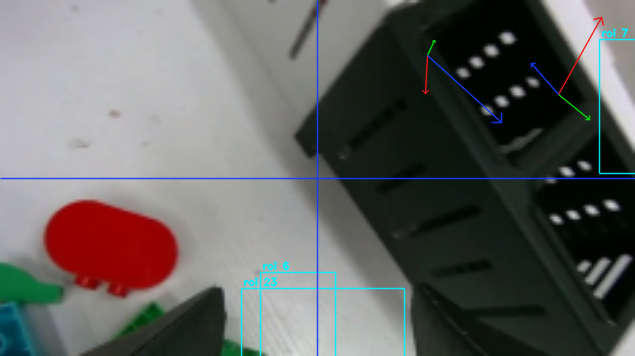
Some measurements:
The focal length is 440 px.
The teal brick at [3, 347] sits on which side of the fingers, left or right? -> Left.
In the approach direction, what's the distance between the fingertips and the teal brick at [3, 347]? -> 1.1 centimeters.
